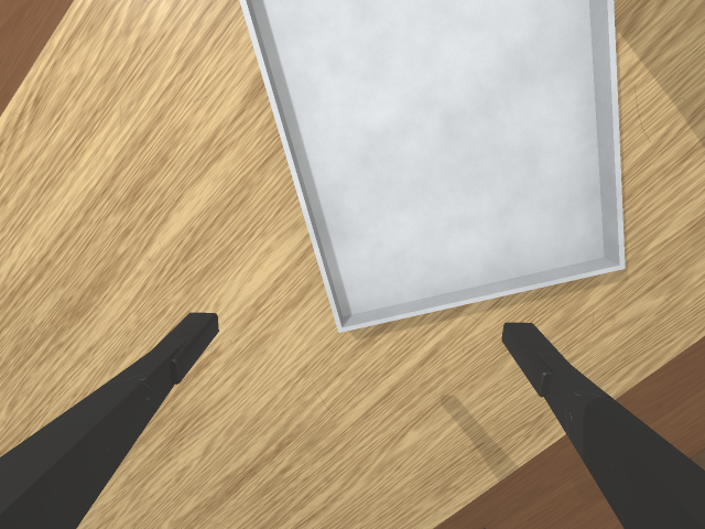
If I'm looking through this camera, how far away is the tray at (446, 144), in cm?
32.4 centimeters.

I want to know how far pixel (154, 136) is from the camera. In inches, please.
12.9 inches.

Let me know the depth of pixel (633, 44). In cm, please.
30.3 centimeters.

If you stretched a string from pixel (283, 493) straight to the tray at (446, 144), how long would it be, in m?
0.401 meters.

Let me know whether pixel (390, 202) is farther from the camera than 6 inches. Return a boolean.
True

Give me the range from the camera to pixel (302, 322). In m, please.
0.380 meters.

